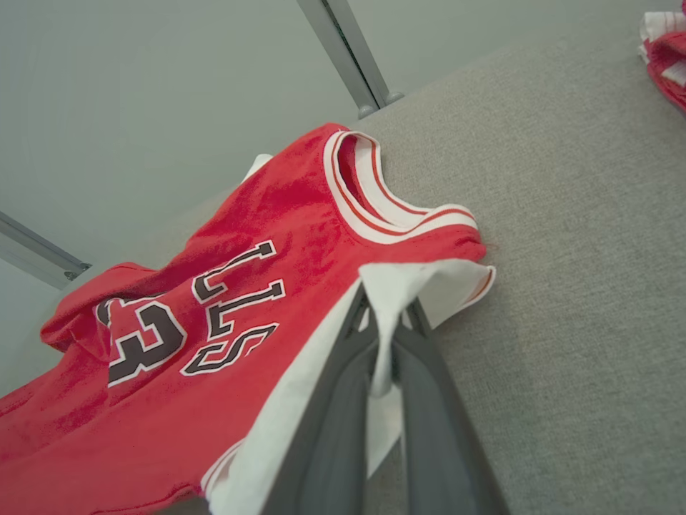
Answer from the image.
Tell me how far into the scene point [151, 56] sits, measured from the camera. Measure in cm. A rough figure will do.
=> 69 centimetres, roughly.
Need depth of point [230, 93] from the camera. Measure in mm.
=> Around 733 millimetres.
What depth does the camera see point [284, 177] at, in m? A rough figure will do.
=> The camera is 0.31 metres from point [284, 177].
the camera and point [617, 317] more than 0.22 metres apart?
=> No
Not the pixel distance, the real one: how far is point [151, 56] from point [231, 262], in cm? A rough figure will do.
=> I get 65 centimetres.
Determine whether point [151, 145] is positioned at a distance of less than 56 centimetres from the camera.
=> No
